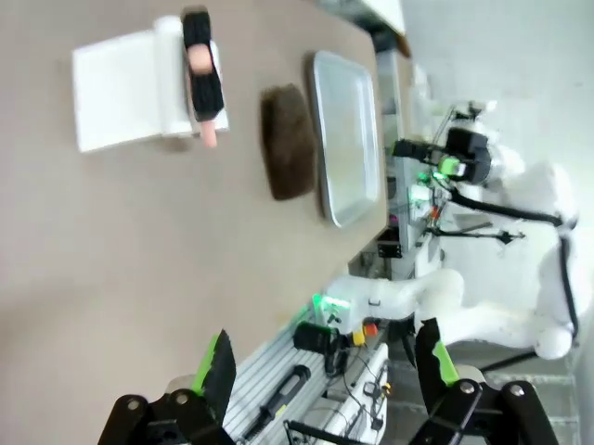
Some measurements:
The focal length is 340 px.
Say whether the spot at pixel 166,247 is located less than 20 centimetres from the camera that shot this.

No.

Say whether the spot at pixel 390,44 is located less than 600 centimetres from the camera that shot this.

Yes.

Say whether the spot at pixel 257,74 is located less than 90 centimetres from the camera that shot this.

Yes.

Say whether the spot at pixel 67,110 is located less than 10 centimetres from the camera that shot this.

No.

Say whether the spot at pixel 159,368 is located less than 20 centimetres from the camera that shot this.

No.

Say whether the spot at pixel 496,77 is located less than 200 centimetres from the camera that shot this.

No.

